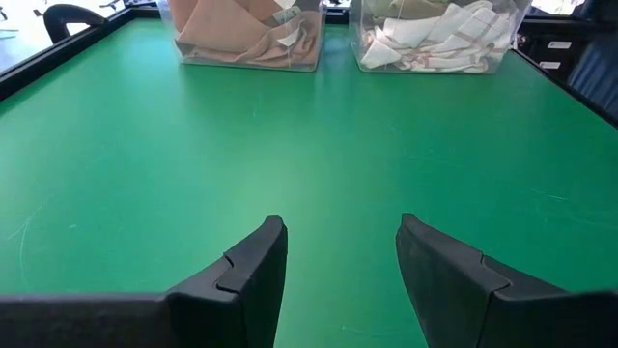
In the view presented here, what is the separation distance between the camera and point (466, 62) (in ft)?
1.531

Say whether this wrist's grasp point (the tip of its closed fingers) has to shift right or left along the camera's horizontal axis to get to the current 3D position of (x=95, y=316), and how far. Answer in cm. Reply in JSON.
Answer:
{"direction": "left", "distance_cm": 3.5}

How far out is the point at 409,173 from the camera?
0.296 m

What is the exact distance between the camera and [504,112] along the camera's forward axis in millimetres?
395

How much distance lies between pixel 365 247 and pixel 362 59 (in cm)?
32.3

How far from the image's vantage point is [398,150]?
32.5 cm

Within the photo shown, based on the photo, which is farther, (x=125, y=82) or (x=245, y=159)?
(x=125, y=82)

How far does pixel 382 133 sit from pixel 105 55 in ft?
1.505

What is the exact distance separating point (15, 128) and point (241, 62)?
0.280 metres

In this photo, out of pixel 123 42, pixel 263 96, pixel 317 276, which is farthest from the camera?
pixel 123 42

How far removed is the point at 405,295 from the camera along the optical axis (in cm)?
20.2

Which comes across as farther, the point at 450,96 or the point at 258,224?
the point at 450,96

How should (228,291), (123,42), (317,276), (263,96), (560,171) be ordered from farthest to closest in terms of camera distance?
1. (123,42)
2. (263,96)
3. (560,171)
4. (317,276)
5. (228,291)

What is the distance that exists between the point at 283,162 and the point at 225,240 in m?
0.101

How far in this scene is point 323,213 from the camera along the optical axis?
25.5 centimetres

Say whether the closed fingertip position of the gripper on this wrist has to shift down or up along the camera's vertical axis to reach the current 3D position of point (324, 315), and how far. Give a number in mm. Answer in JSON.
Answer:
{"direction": "down", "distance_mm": 65}

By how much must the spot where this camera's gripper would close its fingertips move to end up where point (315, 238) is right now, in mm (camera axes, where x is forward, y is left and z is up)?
(126, 7, -26)

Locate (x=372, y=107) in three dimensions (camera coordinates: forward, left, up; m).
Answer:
(0.393, -0.076, 0.088)

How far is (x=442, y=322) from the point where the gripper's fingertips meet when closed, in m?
0.043

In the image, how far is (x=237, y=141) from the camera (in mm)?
330

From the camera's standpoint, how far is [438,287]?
77mm

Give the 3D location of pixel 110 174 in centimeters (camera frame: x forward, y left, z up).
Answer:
(28.5, 18.5, 0.3)

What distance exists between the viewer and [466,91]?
0.439 m

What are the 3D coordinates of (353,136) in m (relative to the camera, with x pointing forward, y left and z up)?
(0.342, -0.046, 0.045)

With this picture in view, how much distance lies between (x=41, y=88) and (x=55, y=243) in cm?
29.6

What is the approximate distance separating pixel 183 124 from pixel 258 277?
0.325 m
